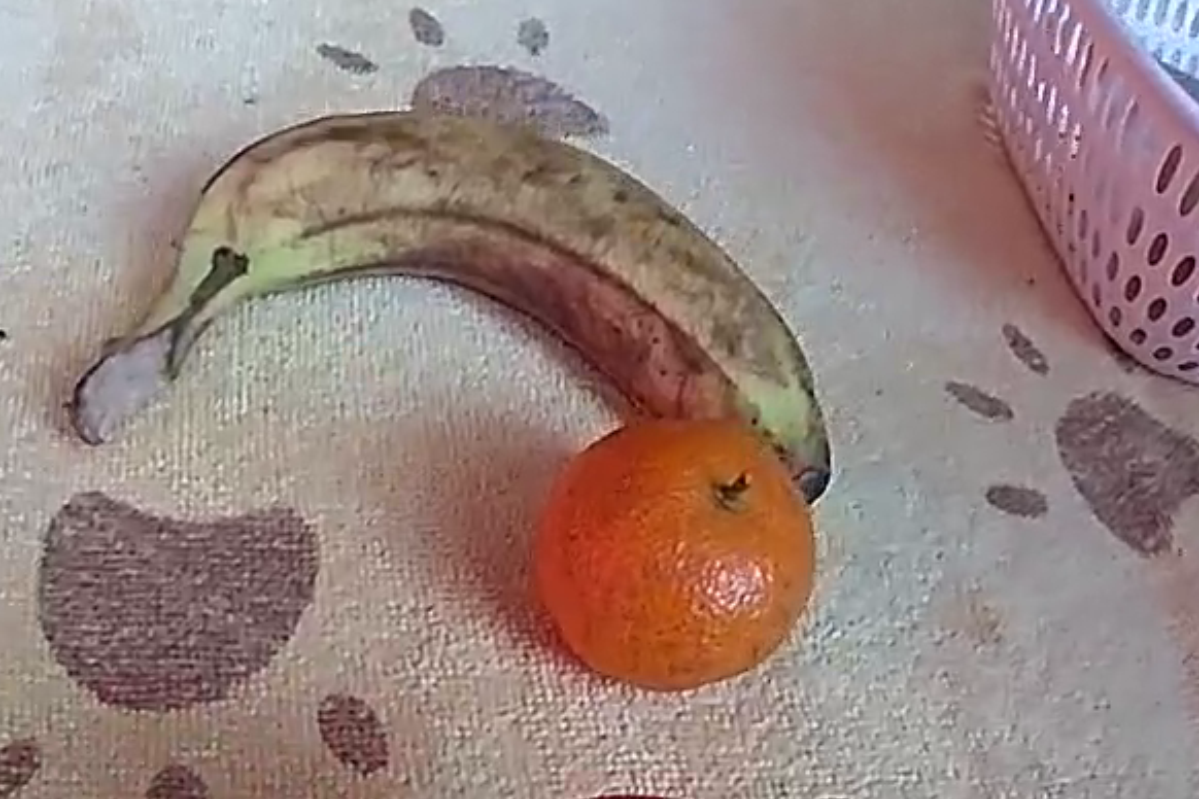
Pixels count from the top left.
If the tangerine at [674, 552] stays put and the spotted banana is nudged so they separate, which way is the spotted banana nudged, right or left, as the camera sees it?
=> left
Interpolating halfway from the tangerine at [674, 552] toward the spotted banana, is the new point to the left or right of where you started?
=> left
